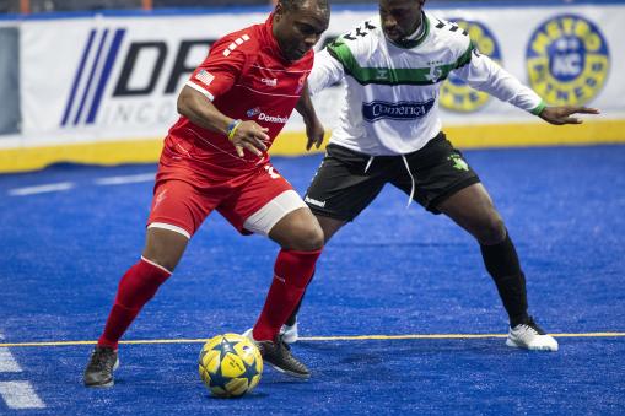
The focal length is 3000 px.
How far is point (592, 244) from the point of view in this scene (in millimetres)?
21848

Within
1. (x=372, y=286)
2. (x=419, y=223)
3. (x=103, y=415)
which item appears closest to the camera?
(x=103, y=415)

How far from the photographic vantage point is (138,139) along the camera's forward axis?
3109cm

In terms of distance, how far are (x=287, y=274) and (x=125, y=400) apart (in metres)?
1.37

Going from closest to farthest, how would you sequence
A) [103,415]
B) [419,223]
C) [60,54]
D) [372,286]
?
[103,415] → [372,286] → [419,223] → [60,54]

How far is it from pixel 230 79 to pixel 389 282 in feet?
19.5

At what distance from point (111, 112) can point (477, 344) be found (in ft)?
50.8

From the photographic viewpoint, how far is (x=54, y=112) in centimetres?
3021

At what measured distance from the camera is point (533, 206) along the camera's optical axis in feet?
83.9

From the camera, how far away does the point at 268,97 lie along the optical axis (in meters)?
13.8

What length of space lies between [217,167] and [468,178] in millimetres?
1911

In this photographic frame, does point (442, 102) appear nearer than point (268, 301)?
No

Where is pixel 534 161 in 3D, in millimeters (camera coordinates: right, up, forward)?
(2336, 490, 31550)

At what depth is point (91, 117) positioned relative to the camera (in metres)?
30.5

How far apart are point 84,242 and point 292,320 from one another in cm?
708

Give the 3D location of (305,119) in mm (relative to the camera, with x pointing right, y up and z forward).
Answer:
(-37, 448, 15193)

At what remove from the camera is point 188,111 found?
13072mm

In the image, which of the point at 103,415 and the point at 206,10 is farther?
the point at 206,10

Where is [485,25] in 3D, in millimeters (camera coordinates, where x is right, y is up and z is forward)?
(1901, 2009, 32943)

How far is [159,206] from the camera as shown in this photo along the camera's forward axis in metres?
13.6

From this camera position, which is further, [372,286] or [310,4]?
[372,286]

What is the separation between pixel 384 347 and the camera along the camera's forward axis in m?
15.4

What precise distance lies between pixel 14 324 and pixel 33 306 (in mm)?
1080
